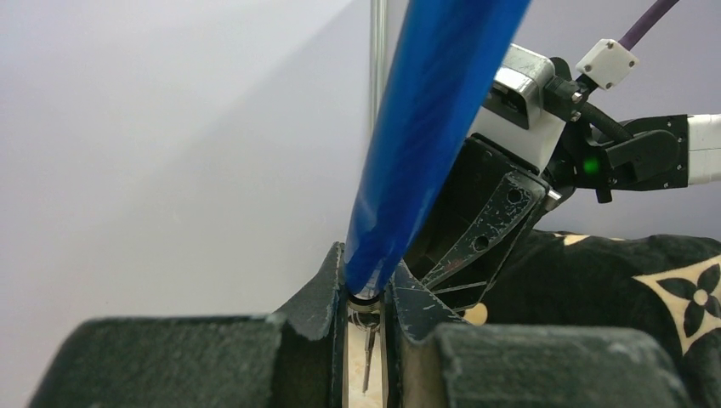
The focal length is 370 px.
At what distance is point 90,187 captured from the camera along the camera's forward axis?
54.3cm

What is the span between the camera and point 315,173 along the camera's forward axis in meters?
0.888

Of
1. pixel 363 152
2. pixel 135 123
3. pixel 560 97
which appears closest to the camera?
pixel 560 97

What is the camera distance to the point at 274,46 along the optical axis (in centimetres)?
77.4

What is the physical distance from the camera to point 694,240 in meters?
0.576

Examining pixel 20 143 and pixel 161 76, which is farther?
pixel 161 76

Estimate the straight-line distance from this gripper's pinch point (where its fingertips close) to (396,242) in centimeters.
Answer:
7.3

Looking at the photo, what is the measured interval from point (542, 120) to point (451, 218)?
0.266 ft

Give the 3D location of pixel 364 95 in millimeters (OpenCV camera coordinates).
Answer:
(-6, -297, 1005)

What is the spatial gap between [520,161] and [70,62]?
24.35 inches

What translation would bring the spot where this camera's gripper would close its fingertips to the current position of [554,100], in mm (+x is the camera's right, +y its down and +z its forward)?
(101, -75, 47)

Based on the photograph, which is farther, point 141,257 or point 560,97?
point 141,257

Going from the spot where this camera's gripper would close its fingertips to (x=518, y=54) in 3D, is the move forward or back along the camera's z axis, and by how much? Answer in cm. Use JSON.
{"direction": "forward", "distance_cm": 4.8}

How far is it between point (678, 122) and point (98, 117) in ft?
2.293

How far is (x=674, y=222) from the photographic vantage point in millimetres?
645

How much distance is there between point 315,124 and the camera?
87.7cm

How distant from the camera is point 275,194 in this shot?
802 millimetres

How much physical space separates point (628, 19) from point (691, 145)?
577mm

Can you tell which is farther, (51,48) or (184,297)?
(184,297)

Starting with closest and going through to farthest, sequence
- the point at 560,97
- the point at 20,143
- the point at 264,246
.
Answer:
the point at 560,97, the point at 20,143, the point at 264,246

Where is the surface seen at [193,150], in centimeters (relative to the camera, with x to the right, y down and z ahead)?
(-31.2, -9.7, 65.9)

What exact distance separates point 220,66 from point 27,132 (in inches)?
12.36

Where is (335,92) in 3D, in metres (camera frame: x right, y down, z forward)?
(-0.078, -0.280, 0.920)

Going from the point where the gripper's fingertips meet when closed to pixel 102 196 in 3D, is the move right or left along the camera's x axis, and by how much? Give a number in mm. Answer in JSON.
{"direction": "left", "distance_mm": 404}

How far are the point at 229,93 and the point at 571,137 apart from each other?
0.618 metres

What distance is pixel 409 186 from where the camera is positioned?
0.065m

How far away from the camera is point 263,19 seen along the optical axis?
0.751 metres
